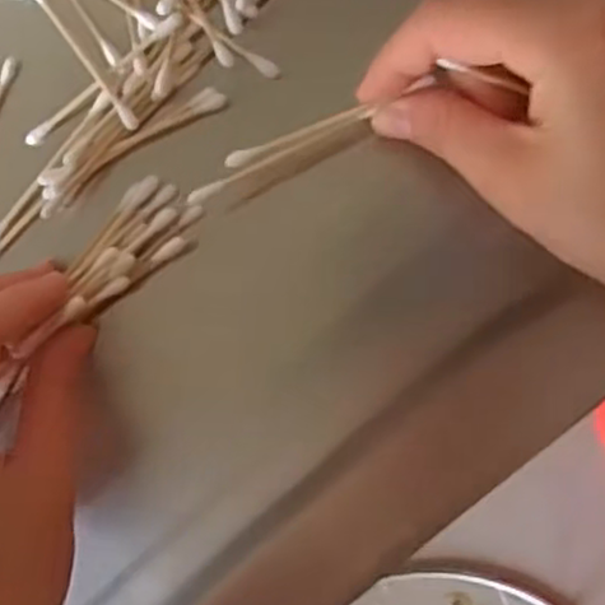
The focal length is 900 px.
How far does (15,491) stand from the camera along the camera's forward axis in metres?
0.268

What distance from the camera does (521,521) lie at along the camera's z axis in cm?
80.7

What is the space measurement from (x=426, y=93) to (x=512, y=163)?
44 mm

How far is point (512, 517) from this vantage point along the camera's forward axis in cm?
80.9

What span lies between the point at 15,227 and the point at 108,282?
4.4 centimetres

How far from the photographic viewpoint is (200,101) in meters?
0.312

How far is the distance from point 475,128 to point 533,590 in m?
0.606

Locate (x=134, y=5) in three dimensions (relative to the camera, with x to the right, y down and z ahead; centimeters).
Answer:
(-6.0, -10.5, 31.1)

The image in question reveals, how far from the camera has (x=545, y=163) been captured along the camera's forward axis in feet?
0.774

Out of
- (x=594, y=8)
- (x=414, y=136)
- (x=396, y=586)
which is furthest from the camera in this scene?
(x=396, y=586)

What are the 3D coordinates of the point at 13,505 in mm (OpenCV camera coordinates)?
(-84, 58, 267)

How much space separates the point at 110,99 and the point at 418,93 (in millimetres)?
109

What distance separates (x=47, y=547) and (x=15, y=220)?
0.376 feet

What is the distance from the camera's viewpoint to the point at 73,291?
30.5 cm

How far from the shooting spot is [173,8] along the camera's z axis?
303 mm

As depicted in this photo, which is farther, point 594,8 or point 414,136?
point 414,136

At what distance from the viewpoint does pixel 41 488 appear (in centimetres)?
27.6

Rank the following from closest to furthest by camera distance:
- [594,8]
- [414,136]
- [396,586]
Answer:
[594,8] < [414,136] < [396,586]

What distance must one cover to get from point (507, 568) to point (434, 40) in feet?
2.080

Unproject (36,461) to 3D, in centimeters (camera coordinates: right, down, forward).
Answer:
(-8.1, 4.8, 27.7)

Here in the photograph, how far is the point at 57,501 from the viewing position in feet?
0.930
